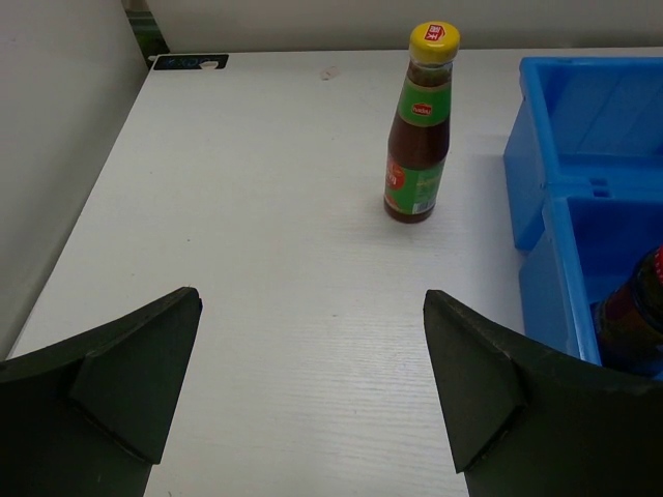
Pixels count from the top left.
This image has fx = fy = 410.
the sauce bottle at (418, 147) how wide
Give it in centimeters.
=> roughly 4.3 cm
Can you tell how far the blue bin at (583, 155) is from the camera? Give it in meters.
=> roughly 0.441 m
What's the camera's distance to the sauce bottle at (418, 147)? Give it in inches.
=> roughly 13.1 in
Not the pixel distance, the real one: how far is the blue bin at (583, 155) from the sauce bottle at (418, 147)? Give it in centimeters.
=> roughly 23.5 cm
